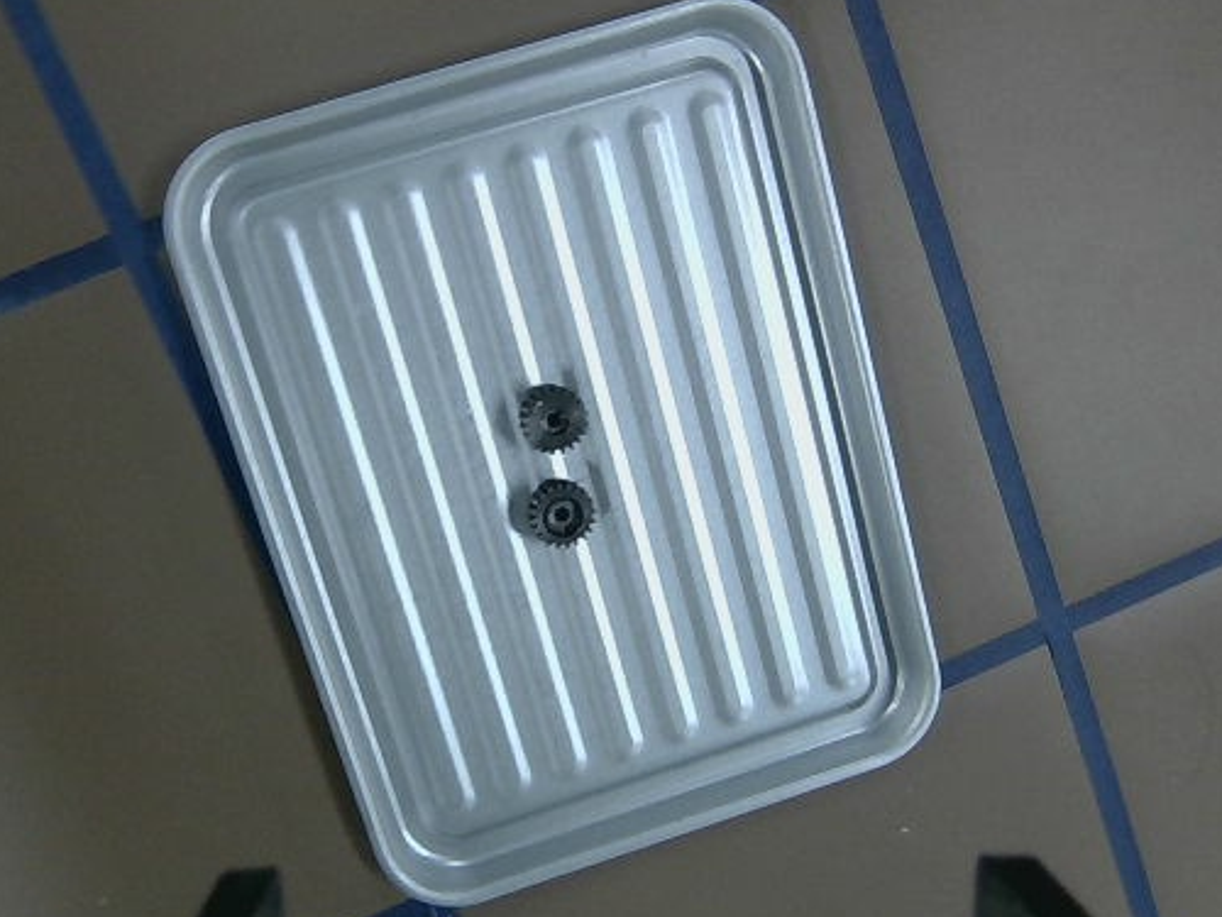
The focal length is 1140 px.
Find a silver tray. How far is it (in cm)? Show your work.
Location: (590, 211)
Edge pixels: (458, 67), (687, 830)
Apparent span = √((687 - 458)² + (830 - 67)²) = 797 px
Actual span ≈ 25.9 cm
Distance = focal length × actual span / apparent span = 1140 × 25.9 / 797 = 37.0 cm
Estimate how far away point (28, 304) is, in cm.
34.3
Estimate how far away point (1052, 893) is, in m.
0.131
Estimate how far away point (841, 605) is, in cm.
38.9
